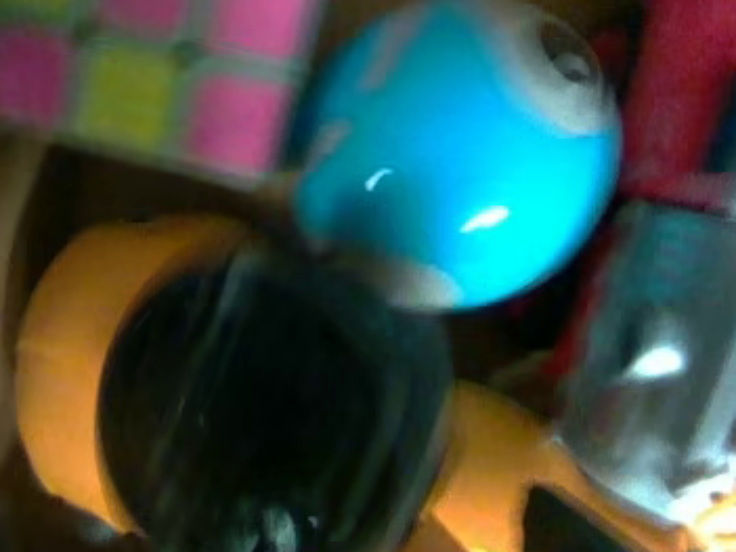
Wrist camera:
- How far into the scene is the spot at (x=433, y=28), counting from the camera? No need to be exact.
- It's roughly 12 cm from the lens.
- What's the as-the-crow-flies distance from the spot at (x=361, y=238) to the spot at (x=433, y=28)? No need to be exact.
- It comes to 4 cm.
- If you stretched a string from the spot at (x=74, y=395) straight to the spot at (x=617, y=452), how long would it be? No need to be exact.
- It's about 10 cm.
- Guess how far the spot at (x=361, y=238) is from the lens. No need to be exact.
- It's roughly 12 cm from the lens.
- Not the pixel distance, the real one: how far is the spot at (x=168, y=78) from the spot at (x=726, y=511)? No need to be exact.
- About 11 cm.
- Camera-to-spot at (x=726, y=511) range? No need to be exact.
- It's about 11 cm away.
